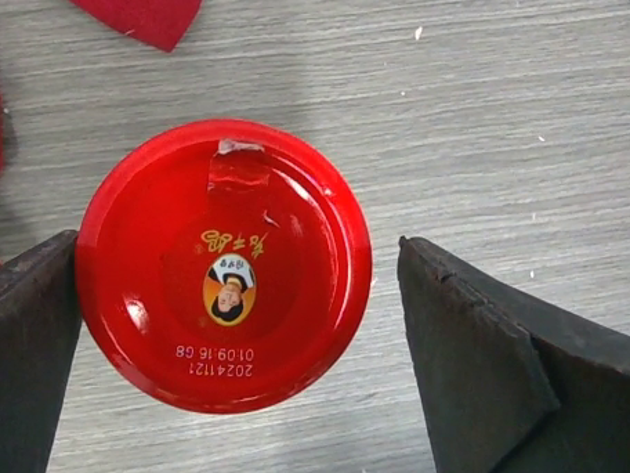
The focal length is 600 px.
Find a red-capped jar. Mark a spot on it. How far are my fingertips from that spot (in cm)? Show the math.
Where the fingertips would meet: at (241, 247), depth ≈ 14.9 cm
Red-capped jar: at (224, 260), depth ≈ 13.3 cm
Forward = object depth − fingertip depth = 13.3 − 14.9 = -1.6 cm
Right of the fingertips ≈ -0.3 cm
Down from the fingertips ≈ 0.1 cm
Straight-line distance = √(forward² + right² + down²) = √((-1.6)² + (-0.3)² + 0.1²) = 1.6 cm
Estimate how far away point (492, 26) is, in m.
0.27
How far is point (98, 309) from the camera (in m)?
0.13
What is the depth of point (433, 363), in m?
0.12
